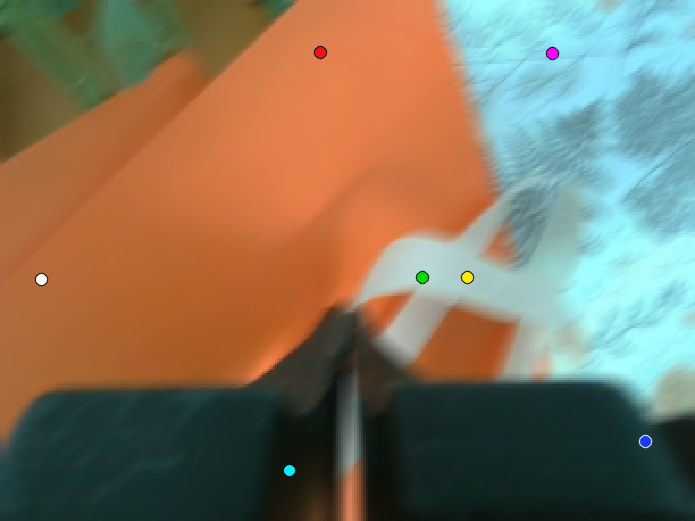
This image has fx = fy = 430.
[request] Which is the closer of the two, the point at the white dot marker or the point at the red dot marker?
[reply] the point at the white dot marker
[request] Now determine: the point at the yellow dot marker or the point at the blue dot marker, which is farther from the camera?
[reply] the point at the yellow dot marker
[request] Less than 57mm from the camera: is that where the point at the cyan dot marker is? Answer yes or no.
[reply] yes
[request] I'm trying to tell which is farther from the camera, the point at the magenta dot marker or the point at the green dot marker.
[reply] the point at the magenta dot marker
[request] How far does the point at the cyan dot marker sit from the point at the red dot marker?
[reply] 156mm
